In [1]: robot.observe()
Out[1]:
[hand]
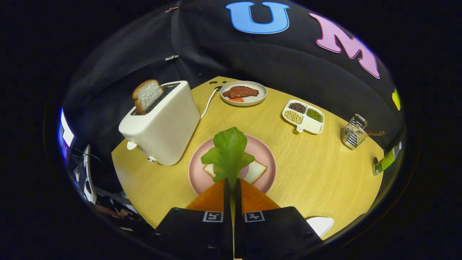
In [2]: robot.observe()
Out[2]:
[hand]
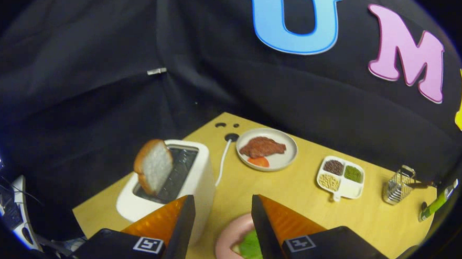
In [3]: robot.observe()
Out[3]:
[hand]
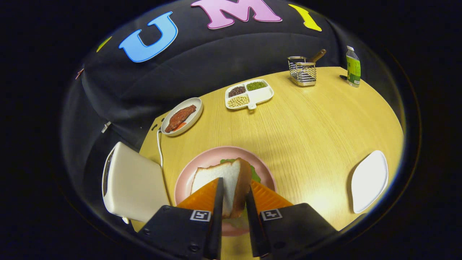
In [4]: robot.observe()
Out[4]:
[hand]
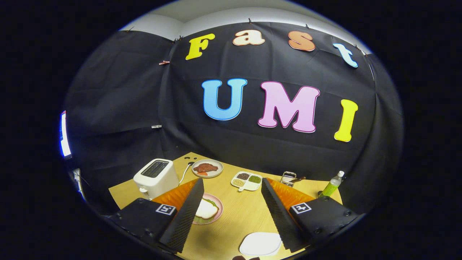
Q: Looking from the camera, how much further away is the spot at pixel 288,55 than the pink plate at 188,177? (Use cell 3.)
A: 6.8in
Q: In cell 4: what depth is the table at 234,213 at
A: 15.0in
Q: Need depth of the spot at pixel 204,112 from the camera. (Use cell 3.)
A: 15.9in
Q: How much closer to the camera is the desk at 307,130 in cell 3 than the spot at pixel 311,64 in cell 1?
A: 4.0in
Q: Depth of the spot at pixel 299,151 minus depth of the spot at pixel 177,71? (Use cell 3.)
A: -8.5in
